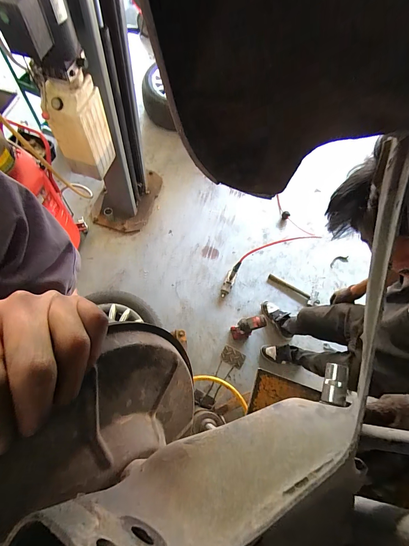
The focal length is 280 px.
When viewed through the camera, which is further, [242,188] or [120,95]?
[120,95]

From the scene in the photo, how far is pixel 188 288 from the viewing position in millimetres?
1920

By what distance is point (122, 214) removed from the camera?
2.063m

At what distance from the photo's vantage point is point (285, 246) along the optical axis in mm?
2067

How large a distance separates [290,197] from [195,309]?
1.097 metres

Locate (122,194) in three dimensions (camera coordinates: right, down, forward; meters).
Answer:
(-0.600, -0.566, 1.982)

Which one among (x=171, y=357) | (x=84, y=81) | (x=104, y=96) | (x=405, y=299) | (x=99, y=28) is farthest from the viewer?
(x=104, y=96)

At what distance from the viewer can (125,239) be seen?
2009 millimetres

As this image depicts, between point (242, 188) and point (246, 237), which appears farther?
point (246, 237)

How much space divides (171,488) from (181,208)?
2069mm

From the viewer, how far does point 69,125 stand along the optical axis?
42.49 inches

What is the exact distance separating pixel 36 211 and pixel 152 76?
2.593 meters

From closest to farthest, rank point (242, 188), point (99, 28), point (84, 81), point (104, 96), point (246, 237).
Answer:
point (242, 188)
point (84, 81)
point (99, 28)
point (104, 96)
point (246, 237)

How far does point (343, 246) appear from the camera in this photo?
6.794 ft

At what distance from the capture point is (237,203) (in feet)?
7.157

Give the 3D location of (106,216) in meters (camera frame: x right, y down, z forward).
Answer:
(-0.740, -0.422, 2.021)

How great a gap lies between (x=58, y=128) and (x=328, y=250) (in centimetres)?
181.2

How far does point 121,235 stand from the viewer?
6.609 ft

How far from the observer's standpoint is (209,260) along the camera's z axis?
1.981m

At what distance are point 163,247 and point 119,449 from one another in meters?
1.859

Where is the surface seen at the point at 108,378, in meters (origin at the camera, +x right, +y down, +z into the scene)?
(-0.069, 0.076, 0.190)

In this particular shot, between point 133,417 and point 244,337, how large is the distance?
5.361 ft

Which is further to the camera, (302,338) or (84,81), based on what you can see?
(302,338)
